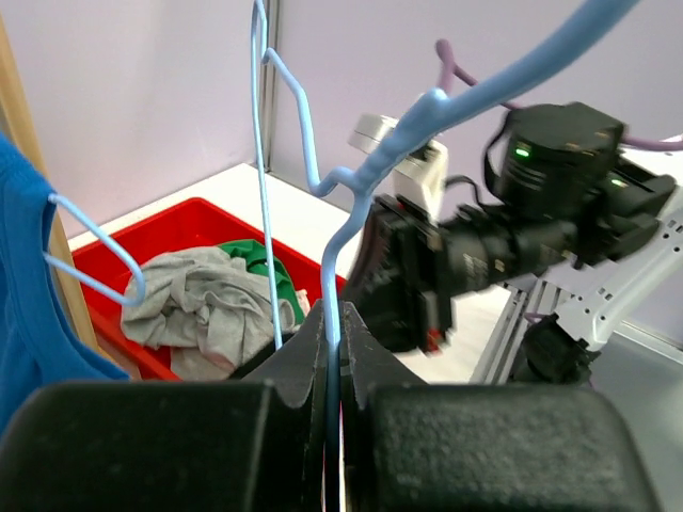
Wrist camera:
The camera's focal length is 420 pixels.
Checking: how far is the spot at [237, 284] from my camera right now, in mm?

531mm

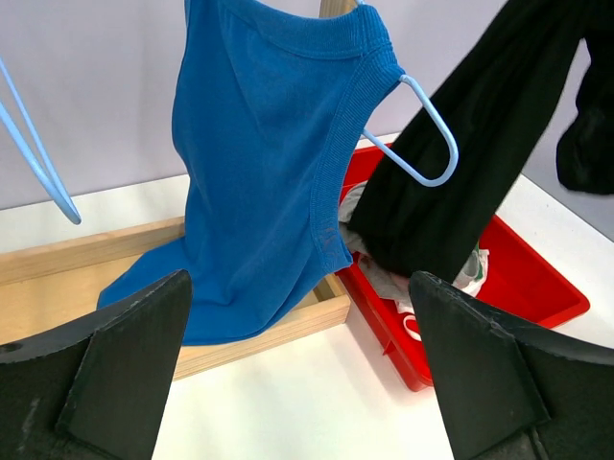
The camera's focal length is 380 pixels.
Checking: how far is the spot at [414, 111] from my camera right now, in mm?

913mm

